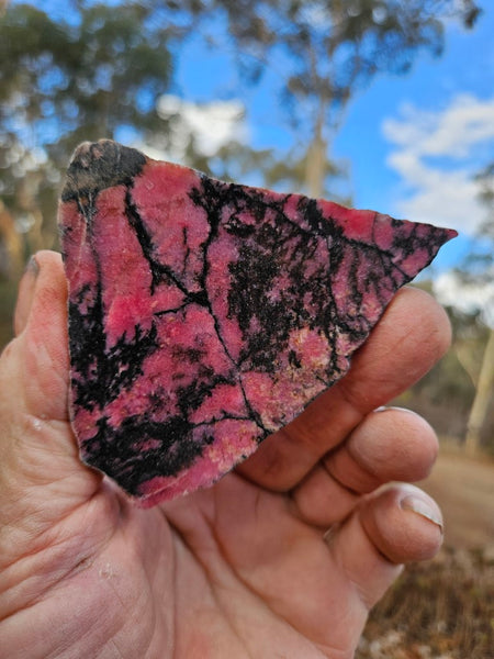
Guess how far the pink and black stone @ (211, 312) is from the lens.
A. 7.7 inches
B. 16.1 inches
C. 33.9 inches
A
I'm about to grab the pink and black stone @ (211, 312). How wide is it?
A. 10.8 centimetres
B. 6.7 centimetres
A
